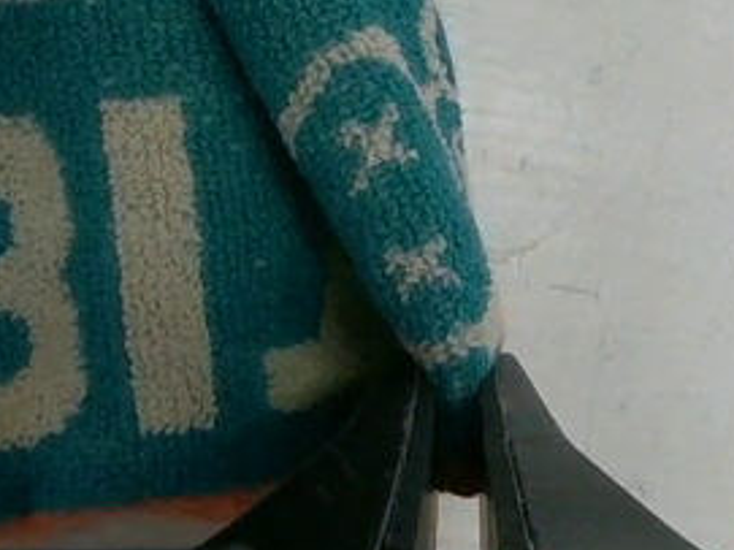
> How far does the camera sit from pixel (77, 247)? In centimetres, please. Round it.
14cm.
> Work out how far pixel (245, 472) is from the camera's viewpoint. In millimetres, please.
150mm.
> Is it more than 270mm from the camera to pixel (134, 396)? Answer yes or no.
No.
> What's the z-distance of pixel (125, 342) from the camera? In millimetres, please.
143mm.
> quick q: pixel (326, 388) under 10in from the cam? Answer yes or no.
Yes.
